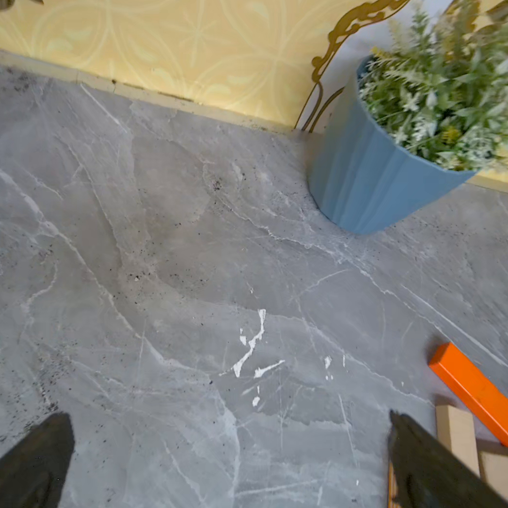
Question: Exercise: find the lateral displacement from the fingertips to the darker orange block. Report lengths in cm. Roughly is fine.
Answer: 24 centimeters to the right

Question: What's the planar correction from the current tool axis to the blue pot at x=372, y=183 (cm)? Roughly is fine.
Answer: 13 centimeters to the right; 1 centimeter up

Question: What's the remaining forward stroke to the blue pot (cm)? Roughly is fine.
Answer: About 21 centimeters

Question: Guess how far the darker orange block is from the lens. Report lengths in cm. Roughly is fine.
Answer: About 29 centimeters

